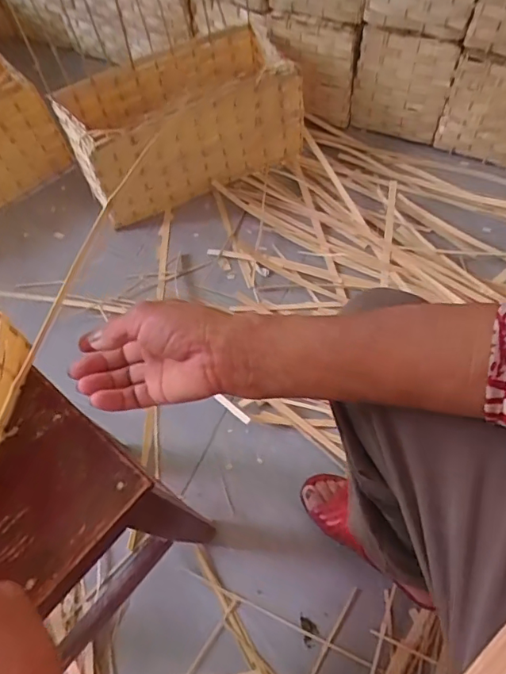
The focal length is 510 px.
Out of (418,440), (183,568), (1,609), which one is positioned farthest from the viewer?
(183,568)

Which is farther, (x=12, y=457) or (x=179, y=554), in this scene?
(x=179, y=554)

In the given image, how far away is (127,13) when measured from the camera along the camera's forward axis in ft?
3.923

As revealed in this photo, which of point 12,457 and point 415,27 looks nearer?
point 12,457

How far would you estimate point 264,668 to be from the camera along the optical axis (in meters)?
0.681

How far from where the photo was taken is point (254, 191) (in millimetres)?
1053

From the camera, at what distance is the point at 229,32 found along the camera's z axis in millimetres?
1088

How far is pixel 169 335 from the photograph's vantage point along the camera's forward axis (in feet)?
1.148

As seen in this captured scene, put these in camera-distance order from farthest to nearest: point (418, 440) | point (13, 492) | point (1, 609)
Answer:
1. point (13, 492)
2. point (418, 440)
3. point (1, 609)

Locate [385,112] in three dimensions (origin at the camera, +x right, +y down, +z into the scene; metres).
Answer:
(0.271, -0.462, 1.051)

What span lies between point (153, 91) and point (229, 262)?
414 mm

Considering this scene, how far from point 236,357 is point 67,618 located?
597mm

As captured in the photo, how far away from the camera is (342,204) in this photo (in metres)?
1.025

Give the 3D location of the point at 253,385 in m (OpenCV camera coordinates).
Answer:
(0.000, 0.033, 0.345)

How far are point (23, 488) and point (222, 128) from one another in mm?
796

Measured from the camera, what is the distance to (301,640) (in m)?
0.695

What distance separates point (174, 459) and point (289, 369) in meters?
0.539

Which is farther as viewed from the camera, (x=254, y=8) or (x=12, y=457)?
(x=254, y=8)

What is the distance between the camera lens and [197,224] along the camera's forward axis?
1.036m

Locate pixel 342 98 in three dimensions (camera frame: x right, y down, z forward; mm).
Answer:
(193, -515, 1106)

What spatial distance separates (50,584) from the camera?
1.319ft

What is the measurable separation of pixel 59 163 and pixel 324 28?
0.619 meters

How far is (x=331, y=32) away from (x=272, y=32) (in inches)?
5.36
